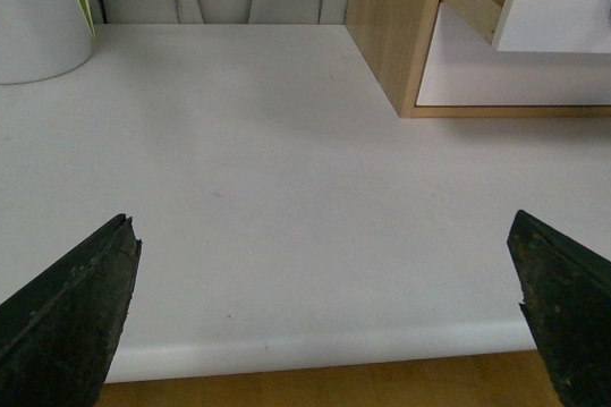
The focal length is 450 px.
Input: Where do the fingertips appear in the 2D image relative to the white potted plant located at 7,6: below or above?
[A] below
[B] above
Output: [A]
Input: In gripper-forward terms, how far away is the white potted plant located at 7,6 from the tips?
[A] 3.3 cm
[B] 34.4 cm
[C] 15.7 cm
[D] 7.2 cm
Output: [B]
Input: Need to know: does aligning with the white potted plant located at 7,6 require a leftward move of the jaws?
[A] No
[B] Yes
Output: [B]
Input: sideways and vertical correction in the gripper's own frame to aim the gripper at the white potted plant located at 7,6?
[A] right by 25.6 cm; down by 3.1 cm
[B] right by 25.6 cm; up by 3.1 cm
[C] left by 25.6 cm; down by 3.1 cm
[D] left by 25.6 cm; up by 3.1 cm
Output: [C]
